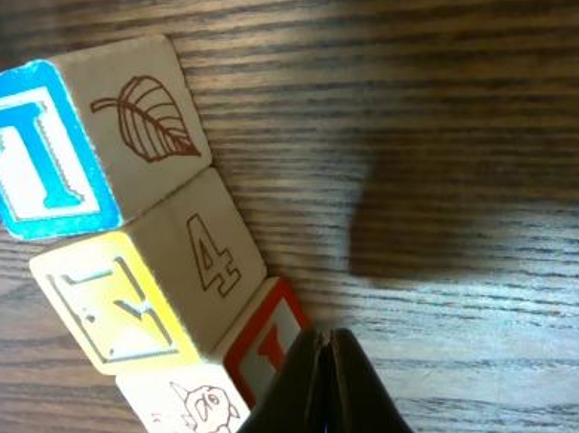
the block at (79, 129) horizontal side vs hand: Left
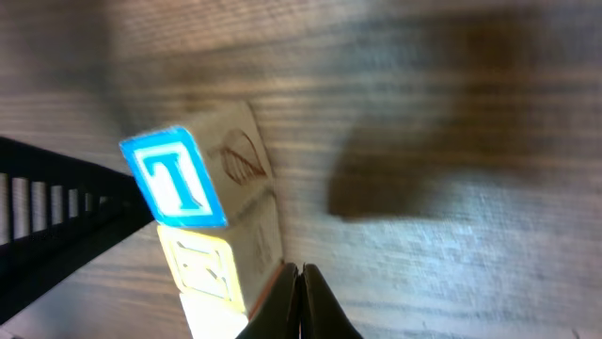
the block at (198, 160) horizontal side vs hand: Left
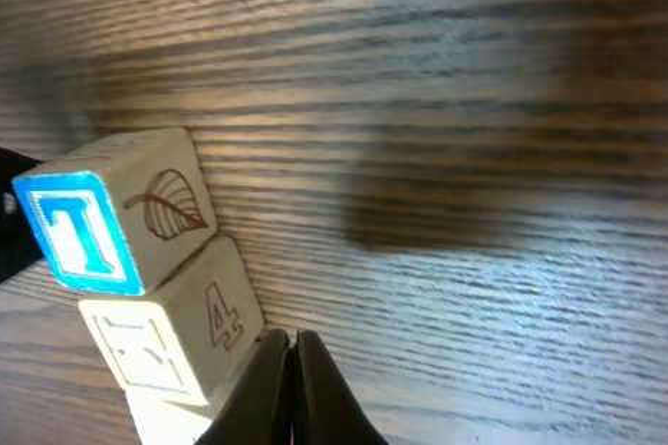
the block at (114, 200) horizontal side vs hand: Left
